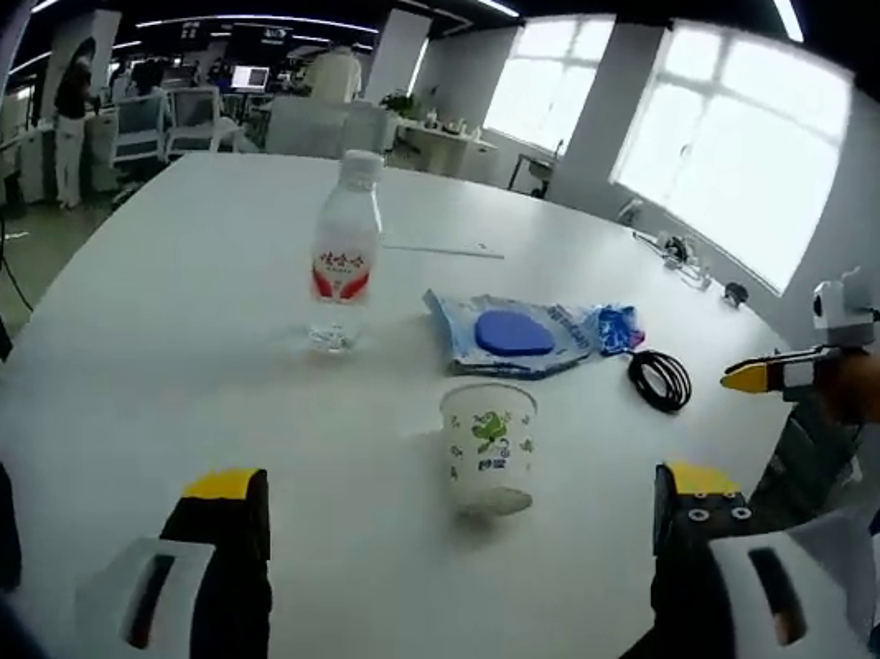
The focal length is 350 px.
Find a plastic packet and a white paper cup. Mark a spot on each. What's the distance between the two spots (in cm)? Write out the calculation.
Plastic packet: pixel (510, 335), depth: about 40.1 cm
White paper cup: pixel (486, 450), depth: about 20.5 cm
Offset across the image: about 7.5 cm
Depth offset = 40.1 - 20.5 = 19.6 cm
Distance = sqrt(offset across the image^2 + depth offset^2) = sqrt(7.5^2 + 19.6^2) = 21.0 cm
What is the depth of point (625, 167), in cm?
252.9
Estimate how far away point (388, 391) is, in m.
0.290
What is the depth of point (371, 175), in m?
0.230
